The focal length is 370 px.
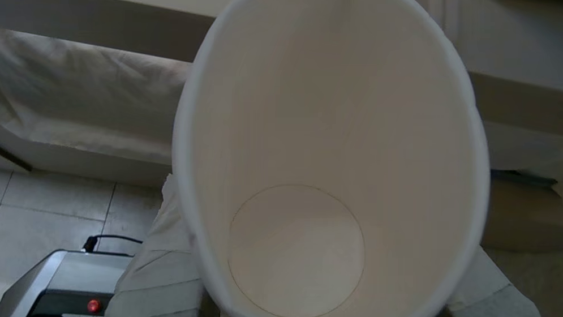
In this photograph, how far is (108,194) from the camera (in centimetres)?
116.4

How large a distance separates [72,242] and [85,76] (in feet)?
2.085

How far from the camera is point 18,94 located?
29.97 inches

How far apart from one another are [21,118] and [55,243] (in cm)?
49.3

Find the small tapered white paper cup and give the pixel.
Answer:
(327, 161)

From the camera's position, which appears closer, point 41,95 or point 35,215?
point 41,95

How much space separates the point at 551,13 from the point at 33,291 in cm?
107.2

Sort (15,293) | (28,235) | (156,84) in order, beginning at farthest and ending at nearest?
(28,235), (15,293), (156,84)

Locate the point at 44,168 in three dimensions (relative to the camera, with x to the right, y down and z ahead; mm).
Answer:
(-735, 33, 1111)

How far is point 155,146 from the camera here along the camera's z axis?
812 millimetres

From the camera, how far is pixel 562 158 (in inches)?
29.26

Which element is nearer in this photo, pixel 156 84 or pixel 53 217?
pixel 156 84

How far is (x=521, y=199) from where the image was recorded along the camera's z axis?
90.1 cm

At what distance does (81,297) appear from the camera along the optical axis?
0.842 meters

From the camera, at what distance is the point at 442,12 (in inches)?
14.08

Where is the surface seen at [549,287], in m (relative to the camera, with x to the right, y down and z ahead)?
(0.924, 0.447, 1.270)

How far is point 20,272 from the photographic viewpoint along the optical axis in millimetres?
1064

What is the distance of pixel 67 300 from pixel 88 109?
45.1 centimetres
